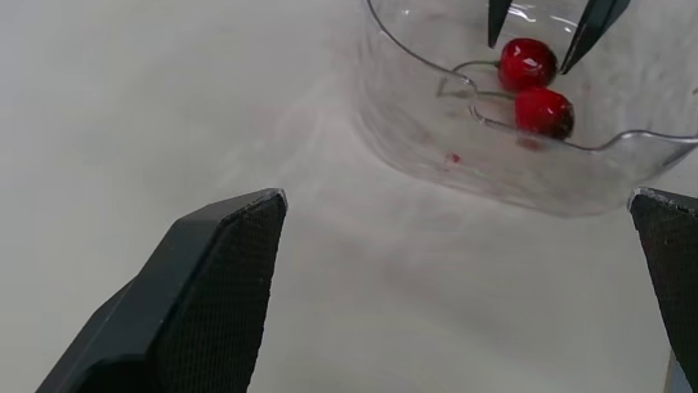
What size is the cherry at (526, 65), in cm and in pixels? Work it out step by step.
Real size ≈ 2.8 cm
Edge pixels: (499, 65), (555, 65)
Size in pixels = 555 - 499 = 56 px
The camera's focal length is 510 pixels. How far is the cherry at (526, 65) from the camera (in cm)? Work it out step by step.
Depth = focal length × real size / size in pixels = 510 × 2.8 / 56 = 25.5 cm
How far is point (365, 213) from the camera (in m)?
0.216
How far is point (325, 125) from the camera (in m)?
0.235
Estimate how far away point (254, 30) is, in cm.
25.6
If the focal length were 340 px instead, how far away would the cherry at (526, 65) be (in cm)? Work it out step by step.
Depth = focal length × real size / size in pixels = 340 × 2.8 / 56 = 17.0 cm
